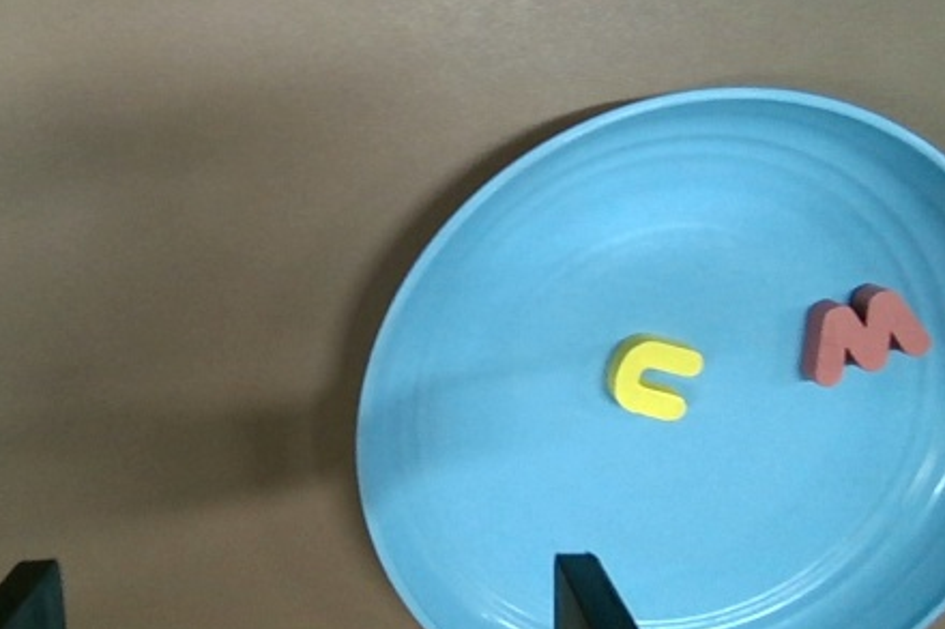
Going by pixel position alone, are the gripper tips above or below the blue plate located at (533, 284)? below
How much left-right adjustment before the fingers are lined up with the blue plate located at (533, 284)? right: 60 mm
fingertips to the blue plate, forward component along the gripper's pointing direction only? 82 mm
